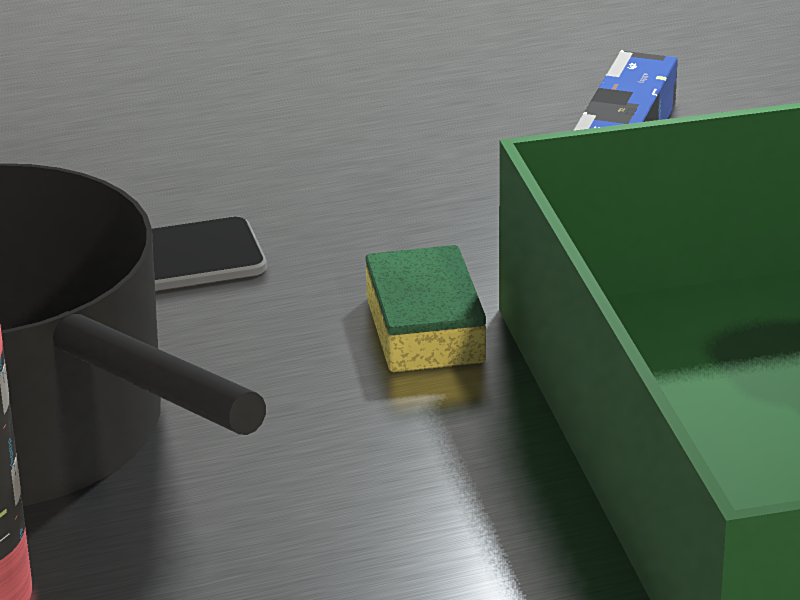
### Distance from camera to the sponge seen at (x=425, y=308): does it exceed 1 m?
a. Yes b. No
a.

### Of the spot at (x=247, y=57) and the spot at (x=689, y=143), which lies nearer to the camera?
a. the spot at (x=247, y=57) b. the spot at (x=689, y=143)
b.

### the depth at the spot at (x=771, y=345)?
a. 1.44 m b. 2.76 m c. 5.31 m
a.

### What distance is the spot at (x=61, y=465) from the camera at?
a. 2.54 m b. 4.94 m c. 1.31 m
c.

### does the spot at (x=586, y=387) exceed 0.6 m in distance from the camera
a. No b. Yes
b.

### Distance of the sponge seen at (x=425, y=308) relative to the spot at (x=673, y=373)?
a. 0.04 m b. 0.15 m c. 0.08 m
b.

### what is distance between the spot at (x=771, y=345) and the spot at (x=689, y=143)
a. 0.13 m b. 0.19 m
a.

